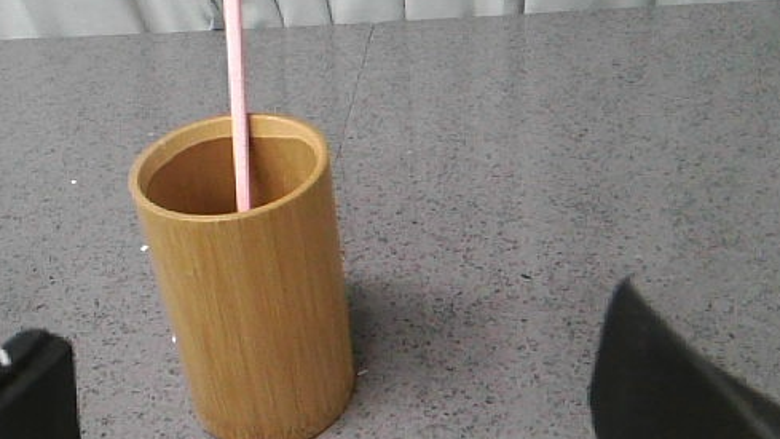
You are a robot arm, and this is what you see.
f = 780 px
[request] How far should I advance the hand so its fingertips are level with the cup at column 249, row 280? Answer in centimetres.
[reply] about 17.0 cm
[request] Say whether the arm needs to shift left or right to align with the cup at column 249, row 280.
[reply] left
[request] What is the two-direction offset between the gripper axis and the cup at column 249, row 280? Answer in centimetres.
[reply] left 2.9 cm and down 7.7 cm
